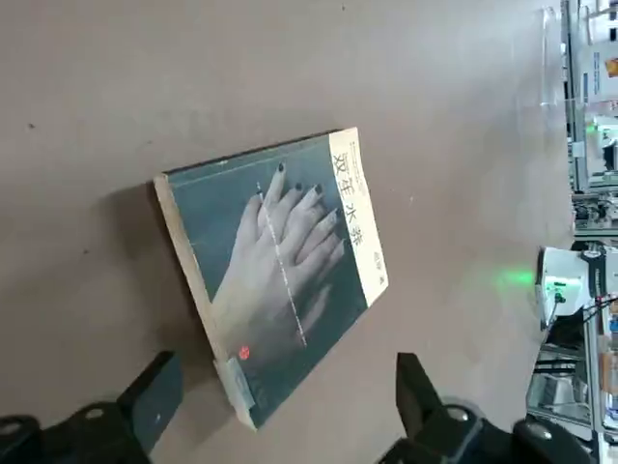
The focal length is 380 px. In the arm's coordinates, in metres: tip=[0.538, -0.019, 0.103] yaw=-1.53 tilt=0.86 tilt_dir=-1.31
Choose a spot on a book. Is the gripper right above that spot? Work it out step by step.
Book: pixel (273, 231)
Spot straight below the gripper: (169, 325)
Gap right in the image ≈ 0.061 m
Gap up in the image ≈ 0.060 m
Image right, in the arm's axes = (cos(yaw), sin(yaw)) = (cos(-1.53), sin(-1.53)) = (0.041, -0.999)
Image up, in the arm's axes = (-sin(yaw), cos(yaw)) = (0.999, 0.041)
Move = gap right × image right + gap up × image up = 0.061 × (0.041, -0.999) + 0.060 × (0.999, 0.041) = (0.062, -0.058) m
New position = tip + move = (0.538, -0.019) + (0.062, -0.058) = (0.600, -0.077) m
Length of the move = √(0.062² + (-0.058)²) = 0.085 m
Lined up (within 0.02 m)? 0.085 ≥ 0.02, so no
